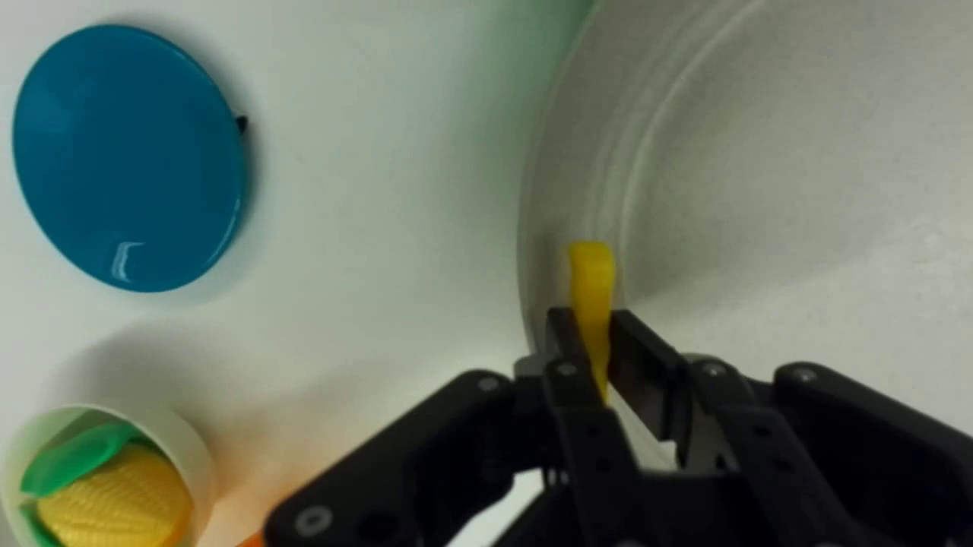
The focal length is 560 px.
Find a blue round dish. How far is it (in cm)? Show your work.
Pixel: (130, 158)
Opposite edges: (59, 41), (199, 275)
Size in pixels = sqrt((199 - 59)**2 + (275 - 41)**2) = 273 px
Actual size ~ 9.8 cm
Distance from the camera = focal length * actual size / size in pixels = 560 * 9.8 / 273 = 20.1 cm
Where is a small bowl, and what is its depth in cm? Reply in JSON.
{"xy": [62, 422], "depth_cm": 20.7}
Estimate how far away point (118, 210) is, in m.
0.219
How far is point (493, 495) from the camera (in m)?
0.121
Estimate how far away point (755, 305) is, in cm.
19.2
